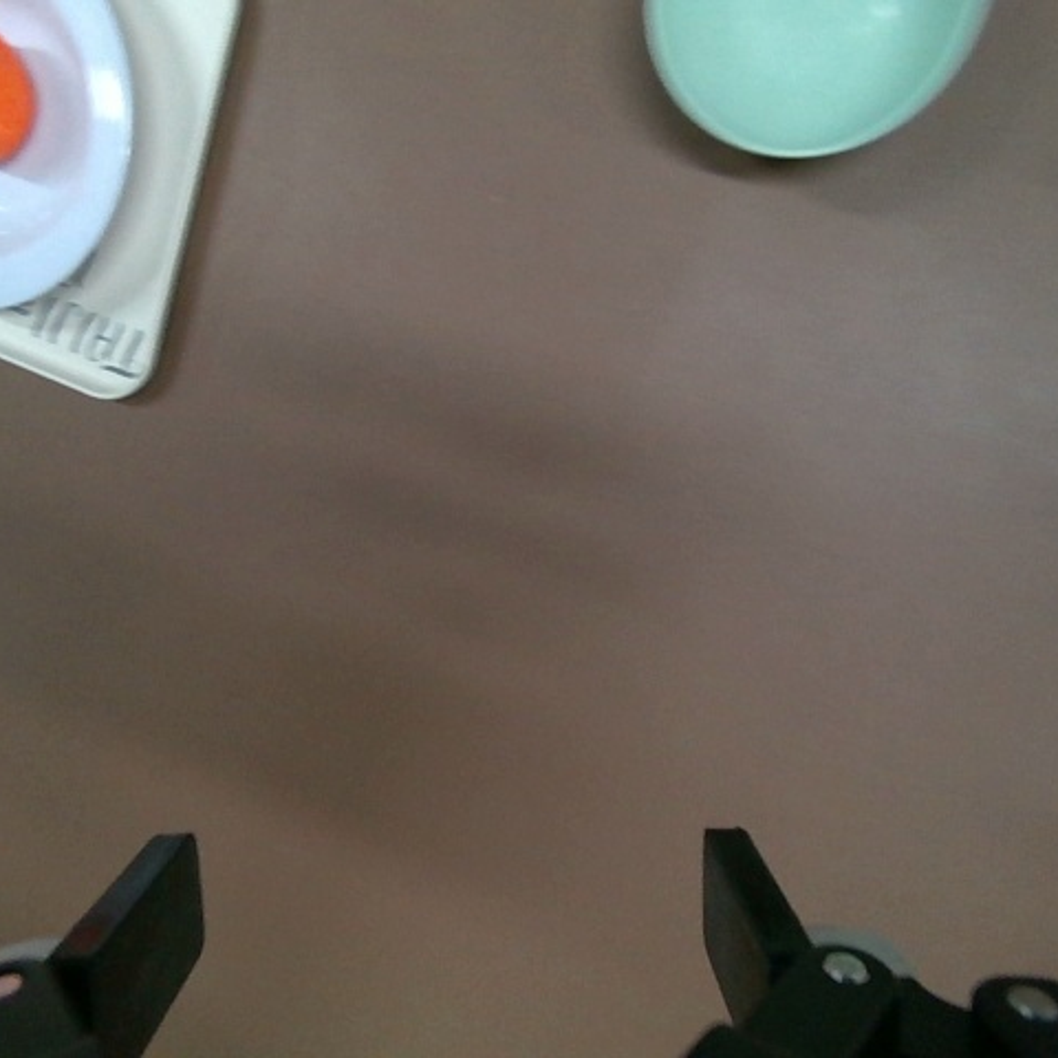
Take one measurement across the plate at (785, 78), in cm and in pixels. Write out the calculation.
Physical span ≈ 12.3 cm
Opposite edges: (662, 78), (951, 78)
Span in the image = 951 - 662 = 289 px
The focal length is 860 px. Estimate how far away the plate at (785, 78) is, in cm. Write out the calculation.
Distance from the camera = focal length * physical span / span in the image = 860 * 12.3 / 289 = 36.6 cm
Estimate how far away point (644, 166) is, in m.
0.431
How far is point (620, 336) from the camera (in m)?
0.448
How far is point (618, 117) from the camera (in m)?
0.430
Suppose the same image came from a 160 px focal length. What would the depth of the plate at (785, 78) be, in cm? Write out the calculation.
Distance from the camera = focal length * physical span / span in the image = 160 * 12.3 / 289 = 6.8 cm
